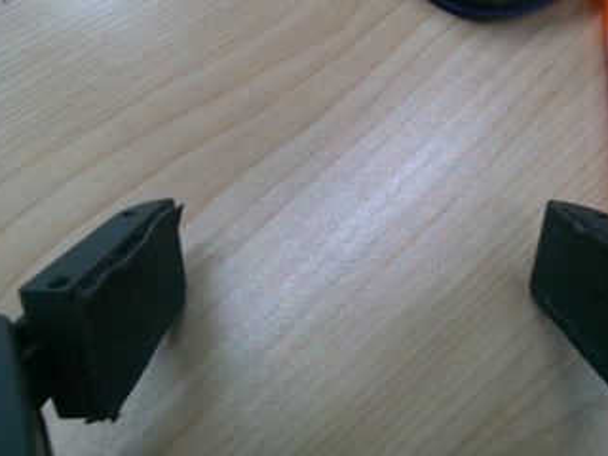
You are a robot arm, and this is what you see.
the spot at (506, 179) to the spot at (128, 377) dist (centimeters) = 10.2
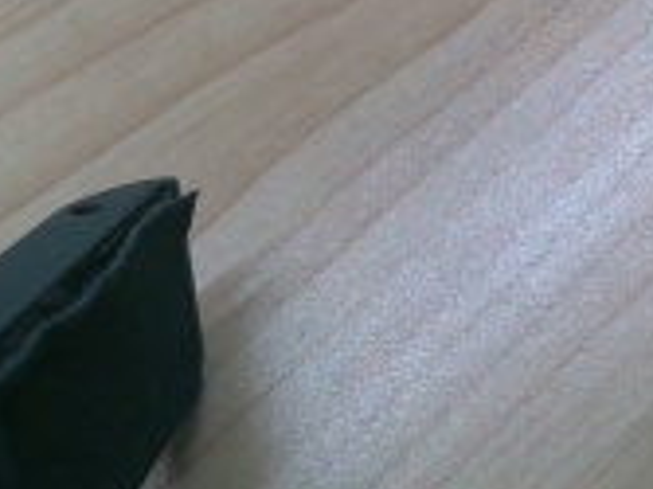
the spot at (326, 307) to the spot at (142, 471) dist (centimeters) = 3.6
